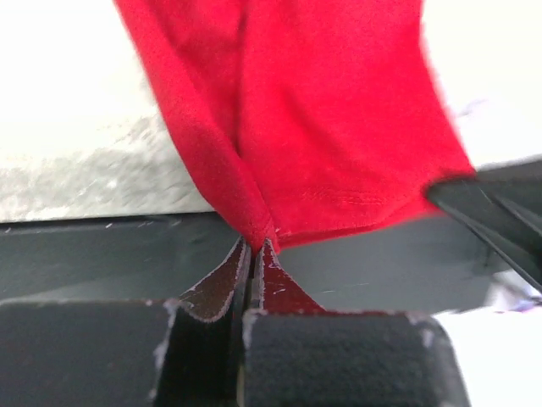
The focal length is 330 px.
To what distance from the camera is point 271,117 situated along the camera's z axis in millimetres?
172

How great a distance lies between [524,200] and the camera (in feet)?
0.527

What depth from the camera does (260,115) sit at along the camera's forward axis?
0.169 m

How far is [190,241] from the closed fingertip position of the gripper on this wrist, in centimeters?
5.7

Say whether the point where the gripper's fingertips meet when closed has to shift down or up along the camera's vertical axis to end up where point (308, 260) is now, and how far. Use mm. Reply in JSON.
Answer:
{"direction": "down", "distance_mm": 21}

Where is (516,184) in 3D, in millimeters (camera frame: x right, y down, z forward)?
(120, -10, 159)

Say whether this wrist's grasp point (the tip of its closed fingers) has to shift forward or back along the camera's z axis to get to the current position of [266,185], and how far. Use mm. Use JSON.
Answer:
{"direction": "forward", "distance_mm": 31}

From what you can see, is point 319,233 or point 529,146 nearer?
point 319,233

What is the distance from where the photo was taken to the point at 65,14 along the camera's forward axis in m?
0.137

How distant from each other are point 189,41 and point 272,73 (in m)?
0.043

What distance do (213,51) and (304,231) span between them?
0.348 ft

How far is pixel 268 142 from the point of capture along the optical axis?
174 mm

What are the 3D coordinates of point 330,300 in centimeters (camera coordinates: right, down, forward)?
(4.7, 7.3, 25.6)

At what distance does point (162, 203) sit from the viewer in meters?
0.178

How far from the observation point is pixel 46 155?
148mm

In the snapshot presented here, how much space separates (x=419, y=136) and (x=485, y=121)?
0.141 metres

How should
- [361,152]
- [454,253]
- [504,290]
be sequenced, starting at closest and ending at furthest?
[361,152] < [454,253] < [504,290]

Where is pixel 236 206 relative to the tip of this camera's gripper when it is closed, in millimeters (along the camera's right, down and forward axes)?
(-10, -17, 13)

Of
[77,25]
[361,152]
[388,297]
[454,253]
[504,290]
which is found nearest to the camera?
[77,25]

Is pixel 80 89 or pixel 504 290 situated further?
pixel 504 290

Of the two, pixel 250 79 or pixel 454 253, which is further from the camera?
pixel 454 253

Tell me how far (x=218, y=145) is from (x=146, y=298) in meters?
0.095

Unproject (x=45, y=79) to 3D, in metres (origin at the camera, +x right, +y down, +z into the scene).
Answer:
(-0.096, -0.054, 0.140)

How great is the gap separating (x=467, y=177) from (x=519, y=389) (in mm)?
544

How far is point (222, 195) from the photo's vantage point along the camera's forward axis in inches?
6.55

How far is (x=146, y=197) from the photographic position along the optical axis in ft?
0.570

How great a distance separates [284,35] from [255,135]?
0.052 meters
